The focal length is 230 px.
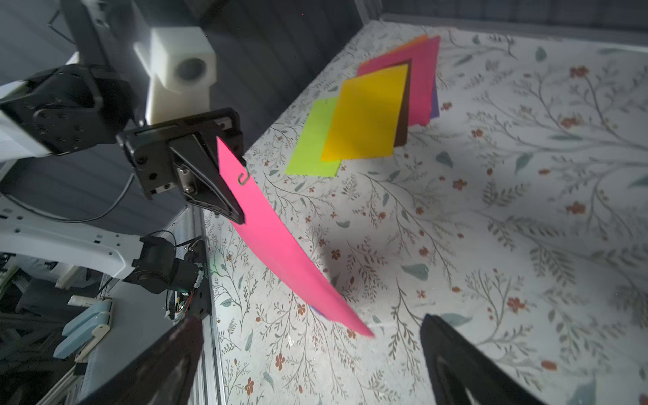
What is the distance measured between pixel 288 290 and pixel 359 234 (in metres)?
0.150

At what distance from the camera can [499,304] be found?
23.5cm

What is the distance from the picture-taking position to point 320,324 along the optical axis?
1.081 ft

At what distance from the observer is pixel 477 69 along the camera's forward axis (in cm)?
37.2

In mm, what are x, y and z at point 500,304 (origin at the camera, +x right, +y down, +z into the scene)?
(193, 102, 234)

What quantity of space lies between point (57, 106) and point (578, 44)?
61.3cm

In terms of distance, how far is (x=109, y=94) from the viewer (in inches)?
8.84

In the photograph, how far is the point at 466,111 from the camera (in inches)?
13.83

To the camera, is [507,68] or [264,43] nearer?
[507,68]

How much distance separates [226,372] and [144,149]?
1.220ft

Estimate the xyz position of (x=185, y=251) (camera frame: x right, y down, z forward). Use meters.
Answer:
(-0.342, 0.131, 0.606)

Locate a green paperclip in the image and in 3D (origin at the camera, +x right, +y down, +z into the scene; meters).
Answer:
[243,178], at (-0.050, -0.013, 0.162)

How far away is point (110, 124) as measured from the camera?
9.23 inches

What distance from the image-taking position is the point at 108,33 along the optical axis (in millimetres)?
193

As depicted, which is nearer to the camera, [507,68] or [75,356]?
[507,68]

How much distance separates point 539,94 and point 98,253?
70.0cm

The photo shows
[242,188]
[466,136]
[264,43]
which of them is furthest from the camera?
[264,43]

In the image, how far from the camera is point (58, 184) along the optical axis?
0.589m
